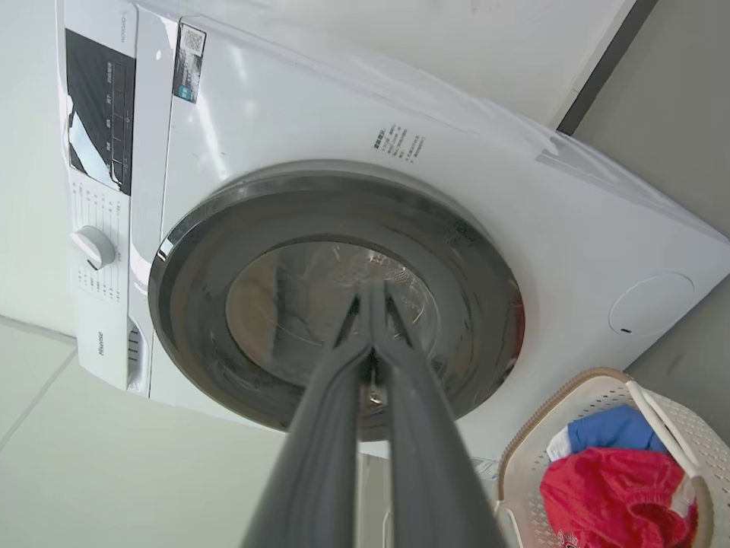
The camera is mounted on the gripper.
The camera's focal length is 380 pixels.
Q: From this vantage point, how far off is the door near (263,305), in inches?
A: ~21.4in
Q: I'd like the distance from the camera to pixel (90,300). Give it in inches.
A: ~21.3in
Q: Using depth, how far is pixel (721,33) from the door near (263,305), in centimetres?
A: ~88.7cm
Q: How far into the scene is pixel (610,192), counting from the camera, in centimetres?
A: ~41.0cm
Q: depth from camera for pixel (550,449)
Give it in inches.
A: ~20.7in
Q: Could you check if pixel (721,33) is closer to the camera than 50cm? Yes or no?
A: No
